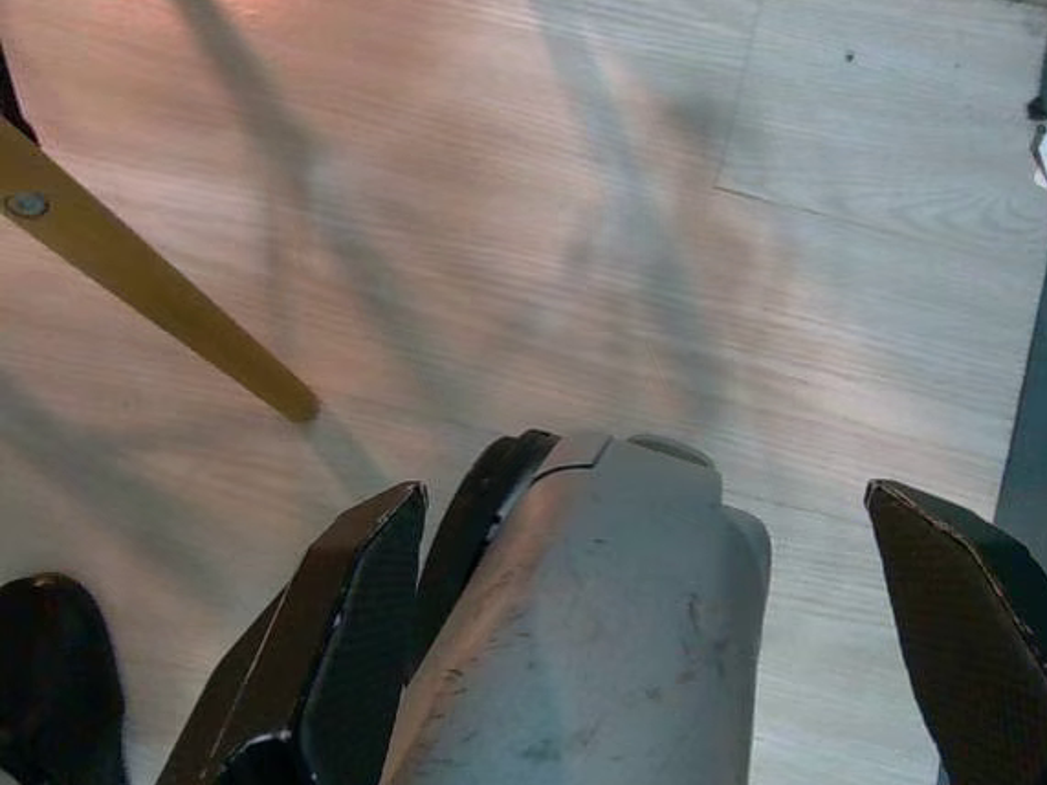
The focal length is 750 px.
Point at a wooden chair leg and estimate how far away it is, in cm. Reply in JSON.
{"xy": [50, 208], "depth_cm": 29.1}
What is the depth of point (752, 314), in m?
0.556
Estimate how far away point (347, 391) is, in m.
0.543
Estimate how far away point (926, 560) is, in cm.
9.4
